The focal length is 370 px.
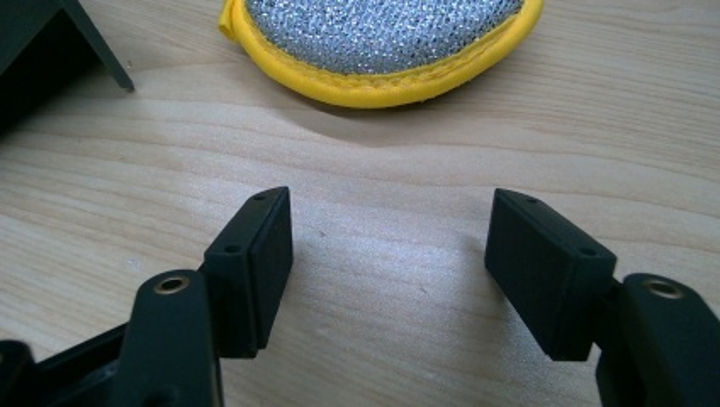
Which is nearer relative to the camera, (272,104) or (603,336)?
(603,336)

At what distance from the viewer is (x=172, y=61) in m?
0.15

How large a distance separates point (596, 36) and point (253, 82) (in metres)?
0.15

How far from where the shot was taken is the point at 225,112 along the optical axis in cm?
13.5

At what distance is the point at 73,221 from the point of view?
0.11 meters

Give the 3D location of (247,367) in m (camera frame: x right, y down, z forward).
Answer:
(-0.029, 0.042, 0.096)

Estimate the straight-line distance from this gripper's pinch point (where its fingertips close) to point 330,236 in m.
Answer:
0.02

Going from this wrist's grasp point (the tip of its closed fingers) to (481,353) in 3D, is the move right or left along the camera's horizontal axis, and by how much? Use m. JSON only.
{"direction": "right", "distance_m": 0.024}

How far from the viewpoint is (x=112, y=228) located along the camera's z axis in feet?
0.37

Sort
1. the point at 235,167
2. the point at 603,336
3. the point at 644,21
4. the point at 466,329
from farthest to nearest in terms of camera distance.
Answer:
the point at 644,21 → the point at 235,167 → the point at 466,329 → the point at 603,336

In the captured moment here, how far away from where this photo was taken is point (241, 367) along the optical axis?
0.314 ft

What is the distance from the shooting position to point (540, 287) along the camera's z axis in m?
0.07

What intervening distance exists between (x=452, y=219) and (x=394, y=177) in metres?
0.02

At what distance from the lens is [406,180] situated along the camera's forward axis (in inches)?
4.80

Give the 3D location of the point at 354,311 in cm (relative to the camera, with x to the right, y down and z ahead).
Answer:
(-0.1, 3.0, 10.2)

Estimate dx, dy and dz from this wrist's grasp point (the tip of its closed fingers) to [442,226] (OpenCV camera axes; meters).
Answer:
(0.017, -0.001, 0.002)

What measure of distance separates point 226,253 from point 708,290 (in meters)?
0.13

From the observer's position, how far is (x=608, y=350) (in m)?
0.07

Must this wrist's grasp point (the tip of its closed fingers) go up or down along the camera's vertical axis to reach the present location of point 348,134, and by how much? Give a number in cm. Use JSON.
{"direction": "up", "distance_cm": 3.3}

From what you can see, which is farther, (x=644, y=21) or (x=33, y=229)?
(x=644, y=21)

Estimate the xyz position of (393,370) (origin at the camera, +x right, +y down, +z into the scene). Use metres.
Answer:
(0.009, 0.043, 0.096)

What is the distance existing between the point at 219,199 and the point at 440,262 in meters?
0.07

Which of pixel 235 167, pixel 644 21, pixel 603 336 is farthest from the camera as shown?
pixel 644 21

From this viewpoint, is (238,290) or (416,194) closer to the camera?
(238,290)

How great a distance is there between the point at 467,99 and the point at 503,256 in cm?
7.4

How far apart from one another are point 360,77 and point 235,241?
0.07 metres

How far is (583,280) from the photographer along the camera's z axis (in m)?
0.07
